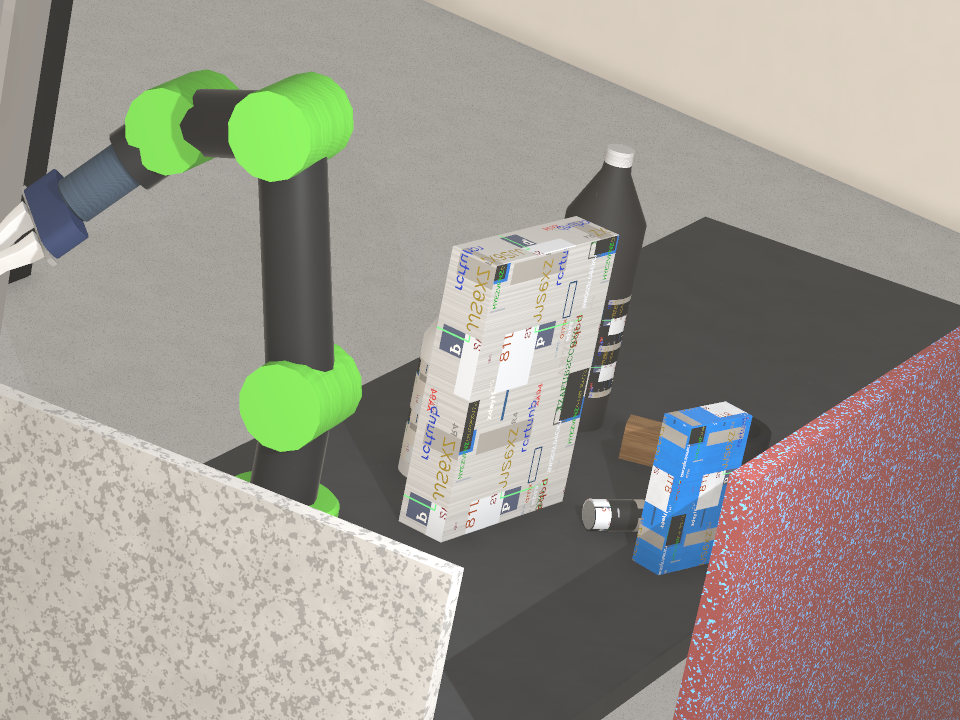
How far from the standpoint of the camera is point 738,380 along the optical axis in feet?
14.18

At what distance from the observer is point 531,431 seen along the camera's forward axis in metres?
3.79

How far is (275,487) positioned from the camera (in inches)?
143.81

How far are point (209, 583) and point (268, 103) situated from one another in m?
0.57

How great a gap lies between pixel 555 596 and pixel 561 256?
1.102 ft

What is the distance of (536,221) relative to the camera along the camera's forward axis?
22.103 feet

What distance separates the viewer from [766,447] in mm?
4104

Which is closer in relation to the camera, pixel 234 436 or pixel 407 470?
pixel 407 470

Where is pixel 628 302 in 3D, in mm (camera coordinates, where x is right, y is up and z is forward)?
(160, 62, 4055)

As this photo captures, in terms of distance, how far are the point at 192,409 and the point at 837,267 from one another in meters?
1.25

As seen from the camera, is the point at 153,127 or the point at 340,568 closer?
the point at 340,568

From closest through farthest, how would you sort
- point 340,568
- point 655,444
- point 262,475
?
point 340,568 → point 262,475 → point 655,444

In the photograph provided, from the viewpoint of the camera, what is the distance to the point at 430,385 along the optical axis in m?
3.71

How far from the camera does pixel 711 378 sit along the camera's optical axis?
431.2 cm

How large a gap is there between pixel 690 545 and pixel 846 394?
0.62 metres

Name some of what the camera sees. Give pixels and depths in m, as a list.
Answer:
- battery (612, 514): 3.825 m

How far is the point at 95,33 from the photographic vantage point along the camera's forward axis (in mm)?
7287

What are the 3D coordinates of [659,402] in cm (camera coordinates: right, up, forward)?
(20.1, -4.7, 421.0)
